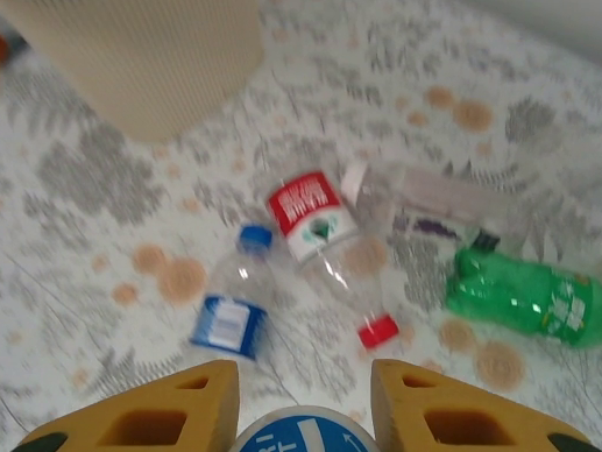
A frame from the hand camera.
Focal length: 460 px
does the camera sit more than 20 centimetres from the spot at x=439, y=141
yep

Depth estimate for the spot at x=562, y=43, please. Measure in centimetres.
54.5 centimetres

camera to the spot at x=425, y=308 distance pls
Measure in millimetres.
408 millimetres

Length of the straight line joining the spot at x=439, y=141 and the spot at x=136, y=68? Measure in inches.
11.8 inches

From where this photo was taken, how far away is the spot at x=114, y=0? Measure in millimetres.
332 millimetres

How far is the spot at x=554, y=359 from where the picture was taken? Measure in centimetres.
38.3 centimetres

